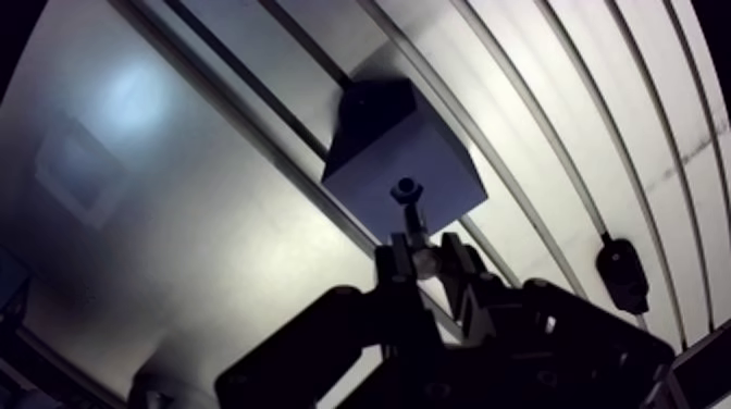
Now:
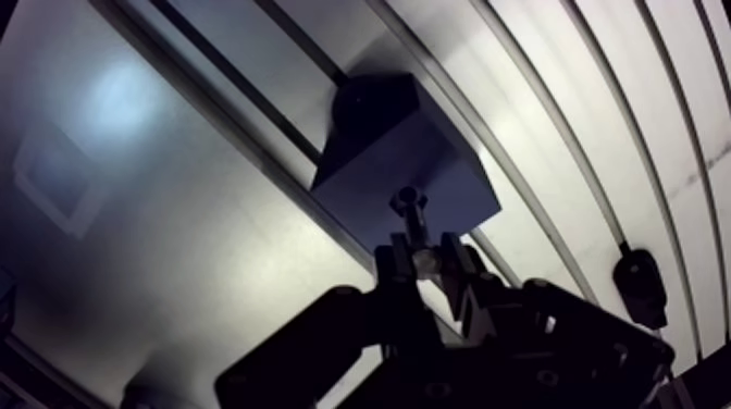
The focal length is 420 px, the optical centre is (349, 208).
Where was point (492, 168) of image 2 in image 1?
[480, 162]
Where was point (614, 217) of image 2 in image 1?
[595, 208]
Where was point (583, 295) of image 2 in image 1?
[570, 285]
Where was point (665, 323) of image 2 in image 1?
[647, 309]
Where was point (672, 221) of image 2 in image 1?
[651, 213]
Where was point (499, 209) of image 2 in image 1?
[486, 198]
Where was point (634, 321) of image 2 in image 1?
[618, 308]
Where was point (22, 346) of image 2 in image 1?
[31, 337]
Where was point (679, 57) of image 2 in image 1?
[653, 61]
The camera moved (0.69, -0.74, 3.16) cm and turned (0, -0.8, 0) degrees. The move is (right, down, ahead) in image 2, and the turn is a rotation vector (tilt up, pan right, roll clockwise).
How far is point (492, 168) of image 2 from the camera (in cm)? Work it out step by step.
Match in image 1: (480, 162)
Lens distortion: small
With the camera's turn undone = (480, 162) rotated by (0, 0.8, 0) degrees = (486, 162)
Shift in x = 486 - 492 = -6 px, too small to triangulate
Estimated depth ~ 28.0 cm
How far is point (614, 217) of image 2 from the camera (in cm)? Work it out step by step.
Match in image 1: (595, 208)
Lens distortion: too large to triangulate
Estimated depth ~ 30.1 cm
